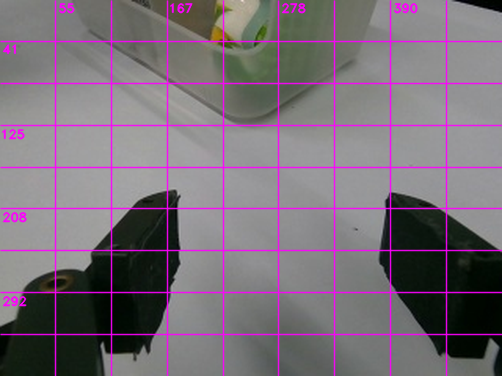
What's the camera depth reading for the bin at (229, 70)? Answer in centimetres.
I'd estimate 18.0 centimeters.
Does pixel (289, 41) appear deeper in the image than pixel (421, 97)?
nope
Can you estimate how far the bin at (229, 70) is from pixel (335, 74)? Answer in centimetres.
Approximately 10.4 centimeters.
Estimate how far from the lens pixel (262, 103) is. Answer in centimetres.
Roughly 20.1 centimeters.
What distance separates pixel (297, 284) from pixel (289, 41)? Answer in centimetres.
That's roughly 12.4 centimeters.
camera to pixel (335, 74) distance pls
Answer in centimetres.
It's about 25.1 centimeters away.
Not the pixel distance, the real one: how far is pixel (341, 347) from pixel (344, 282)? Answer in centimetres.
2.6 centimeters or so.
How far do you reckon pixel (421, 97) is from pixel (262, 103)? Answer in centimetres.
They're about 11.4 centimeters apart.
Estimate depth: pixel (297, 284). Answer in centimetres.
The camera is 14.3 centimeters from pixel (297, 284).
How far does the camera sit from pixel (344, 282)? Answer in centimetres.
Looks like 14.3 centimeters.
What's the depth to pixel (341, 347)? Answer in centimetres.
The depth is 12.6 centimeters.
